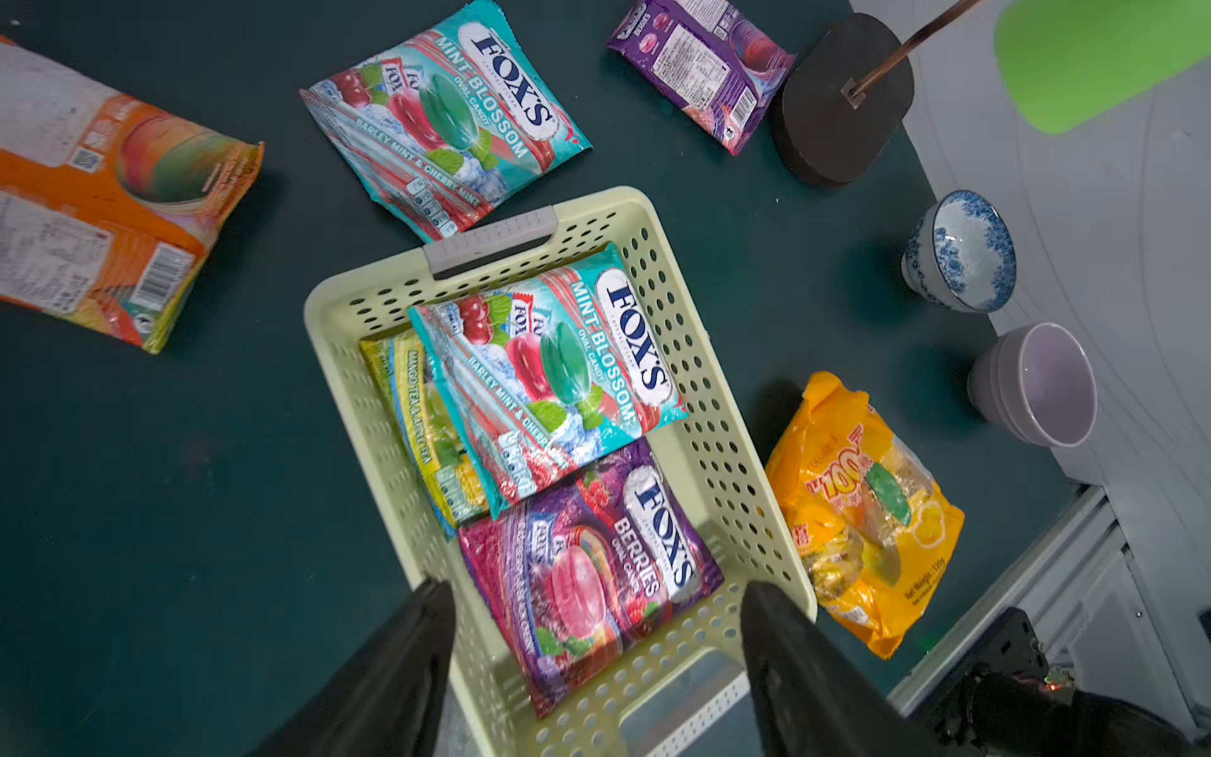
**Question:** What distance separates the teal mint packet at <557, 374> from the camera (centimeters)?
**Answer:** Approximately 28 cm.

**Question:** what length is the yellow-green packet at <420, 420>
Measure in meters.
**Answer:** Somewhere around 0.12 m.

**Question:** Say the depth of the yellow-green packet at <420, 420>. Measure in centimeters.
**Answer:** Close to 27 cm.

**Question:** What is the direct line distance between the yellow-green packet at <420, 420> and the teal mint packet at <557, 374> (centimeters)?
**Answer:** I get 9 cm.

